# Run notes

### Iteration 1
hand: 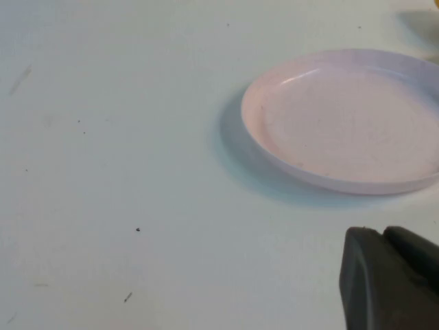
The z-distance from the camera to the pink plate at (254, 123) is 343 millimeters.

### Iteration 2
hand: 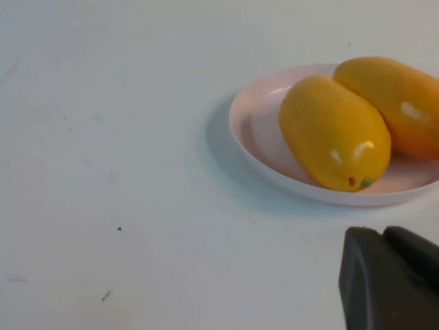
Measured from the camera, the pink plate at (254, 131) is 348 millimeters away.
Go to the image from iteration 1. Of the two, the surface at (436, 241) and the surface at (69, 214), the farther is the surface at (69, 214).
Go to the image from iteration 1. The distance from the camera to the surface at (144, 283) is 248 millimeters.

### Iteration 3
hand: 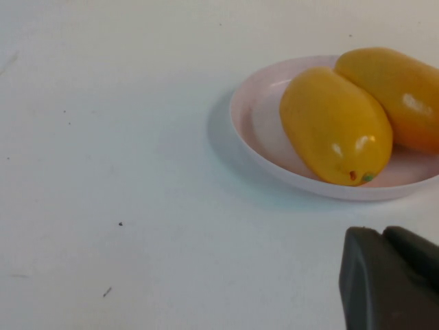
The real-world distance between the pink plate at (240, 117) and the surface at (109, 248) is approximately 154 millimeters.

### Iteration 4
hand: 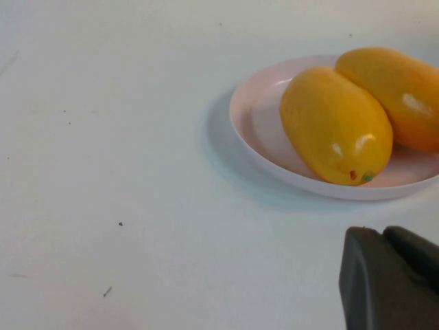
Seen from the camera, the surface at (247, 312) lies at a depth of 228 millimeters.
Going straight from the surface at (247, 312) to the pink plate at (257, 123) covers 170 millimeters.
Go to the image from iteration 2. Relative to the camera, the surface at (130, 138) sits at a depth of 348 millimeters.
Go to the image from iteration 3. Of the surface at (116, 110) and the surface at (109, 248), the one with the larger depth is the surface at (116, 110).
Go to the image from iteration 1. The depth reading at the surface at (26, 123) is 381 millimeters.
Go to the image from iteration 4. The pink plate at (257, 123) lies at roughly 349 millimeters from the camera.
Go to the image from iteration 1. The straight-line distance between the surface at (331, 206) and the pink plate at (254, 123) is 101 millimeters.
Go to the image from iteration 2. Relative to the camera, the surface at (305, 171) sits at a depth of 289 millimeters.
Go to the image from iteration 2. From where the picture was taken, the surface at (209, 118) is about 369 millimeters away.
